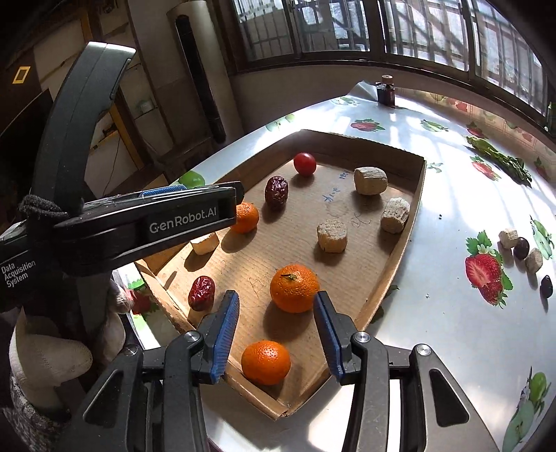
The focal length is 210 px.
Drag the beige chunk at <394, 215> horizontally toward the nearest side edge of the frame. Which of its sides is at the front, right or left?
right

At a constant speed, which of the orange at <265, 360> or the wrinkled dark red date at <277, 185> would the camera reach later if heading straight for it?
the wrinkled dark red date

If a flashlight at the beige chunk were aimed straight at the orange at <265, 360>, which way across the photo would its beam point, left or right?
left

If pixel rows were numbered from the bottom of the photo upward, which of the orange at <265, 360> or the beige chunk would sit on a lower-numbered row?
the orange

With +z pointing forward from the camera, does the beige chunk have the greater z coordinate compared with the orange at <265, 360>?
yes

